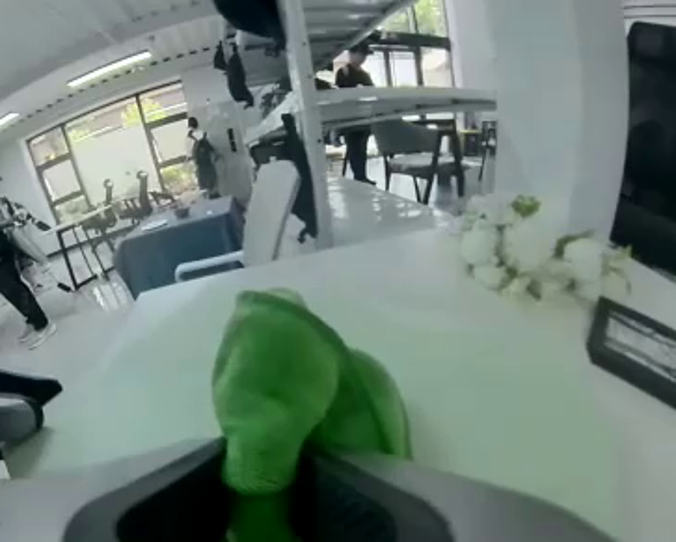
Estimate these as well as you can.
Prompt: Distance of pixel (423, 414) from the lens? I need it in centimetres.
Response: approximately 19.0 centimetres

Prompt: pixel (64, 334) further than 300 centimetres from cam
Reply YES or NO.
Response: NO

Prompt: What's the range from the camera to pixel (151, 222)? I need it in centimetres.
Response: approximately 142.6 centimetres

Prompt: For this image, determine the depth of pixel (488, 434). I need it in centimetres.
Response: approximately 16.9 centimetres

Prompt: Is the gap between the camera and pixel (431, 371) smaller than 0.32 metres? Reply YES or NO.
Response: YES

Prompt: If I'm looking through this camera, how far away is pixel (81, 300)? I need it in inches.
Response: approximately 80.8 inches

